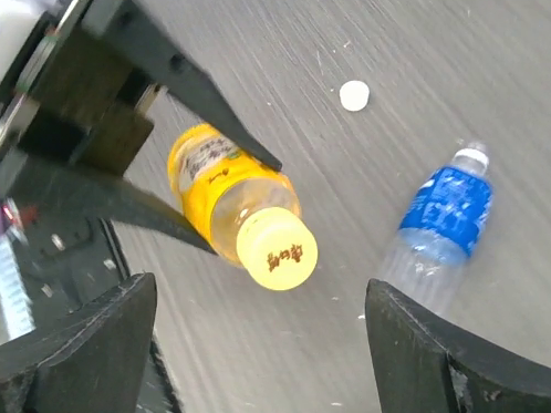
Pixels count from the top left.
- A scanner reads this picture one horizontal line at a time, beginning with the bottom line. Which of the yellow cap near (x=276, y=243) or the small white cap near (x=353, y=92) does it reach first?
= the yellow cap
- If the yellow juice bottle near (x=236, y=195) started tipping sideways toward the small white cap near (x=353, y=92), which side of the yellow juice bottle near (x=236, y=195), right or left as the camera sees it, would need a brace?
= right
- Sweeping your eyes across the image from left to right, which do you reach first, the yellow juice bottle near (x=236, y=195) or the small white cap near (x=353, y=92)?
= the yellow juice bottle
